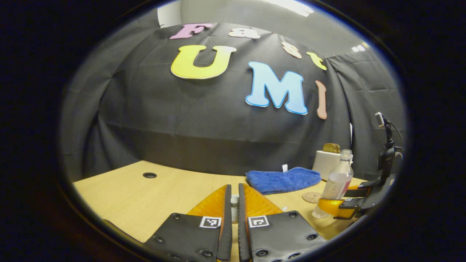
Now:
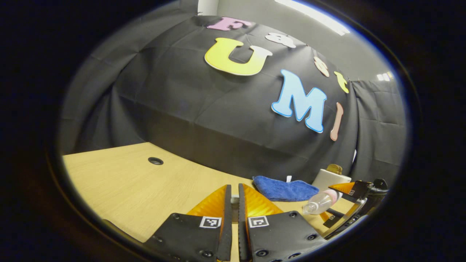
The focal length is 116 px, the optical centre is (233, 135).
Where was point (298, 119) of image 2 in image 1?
[277, 106]
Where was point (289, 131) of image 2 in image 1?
[271, 120]
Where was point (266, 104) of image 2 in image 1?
[240, 99]
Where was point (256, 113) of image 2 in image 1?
[231, 111]
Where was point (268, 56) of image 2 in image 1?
[232, 53]
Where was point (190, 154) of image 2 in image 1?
[181, 163]
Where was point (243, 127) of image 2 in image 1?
[221, 128]
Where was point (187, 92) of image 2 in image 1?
[162, 106]
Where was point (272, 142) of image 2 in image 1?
[256, 135]
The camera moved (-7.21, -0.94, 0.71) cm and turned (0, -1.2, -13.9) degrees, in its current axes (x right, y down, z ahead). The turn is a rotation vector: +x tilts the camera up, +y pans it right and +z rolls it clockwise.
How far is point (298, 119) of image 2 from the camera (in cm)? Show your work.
Match in image 1: (277, 106)
Lens distortion: too large to triangulate
Depth ≈ 53.7 cm
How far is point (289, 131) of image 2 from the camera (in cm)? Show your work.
Match in image 1: (271, 120)
Lens distortion: too large to triangulate
Depth ≈ 53.2 cm
